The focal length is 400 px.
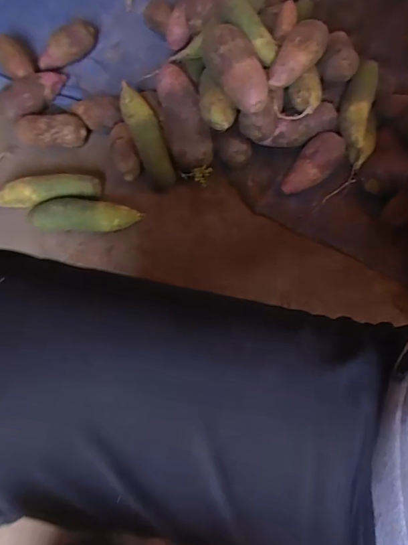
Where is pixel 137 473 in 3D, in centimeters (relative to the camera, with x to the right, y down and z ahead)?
(-3.4, 10.2, 20.6)

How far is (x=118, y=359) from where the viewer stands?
20.3cm

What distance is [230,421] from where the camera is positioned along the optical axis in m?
0.220

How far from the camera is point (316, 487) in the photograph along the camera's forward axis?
24.6 cm

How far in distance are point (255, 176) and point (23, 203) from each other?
44.4 centimetres

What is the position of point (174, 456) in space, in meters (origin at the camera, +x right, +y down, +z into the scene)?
(-0.015, 0.096, 0.210)

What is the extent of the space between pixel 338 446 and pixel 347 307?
0.457 m

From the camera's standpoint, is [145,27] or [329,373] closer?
[329,373]

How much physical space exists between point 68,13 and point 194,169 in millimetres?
649

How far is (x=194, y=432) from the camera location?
211 millimetres

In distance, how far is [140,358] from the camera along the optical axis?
0.207 metres

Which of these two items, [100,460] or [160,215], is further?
[160,215]

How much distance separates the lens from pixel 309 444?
24.2 centimetres

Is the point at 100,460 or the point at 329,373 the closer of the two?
the point at 100,460

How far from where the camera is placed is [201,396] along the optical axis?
21.2cm

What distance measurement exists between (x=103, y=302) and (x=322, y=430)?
153mm

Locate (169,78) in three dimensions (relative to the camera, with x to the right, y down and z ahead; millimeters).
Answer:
(-65, -363, 756)

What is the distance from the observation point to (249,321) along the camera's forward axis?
25.4 cm

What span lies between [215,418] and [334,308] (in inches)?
19.94

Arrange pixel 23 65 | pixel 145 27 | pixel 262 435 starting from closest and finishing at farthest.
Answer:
pixel 262 435 < pixel 23 65 < pixel 145 27

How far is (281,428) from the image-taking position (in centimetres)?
23.5

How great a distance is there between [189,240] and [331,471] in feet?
1.764

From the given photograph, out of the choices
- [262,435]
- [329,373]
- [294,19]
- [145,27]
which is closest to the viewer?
[262,435]
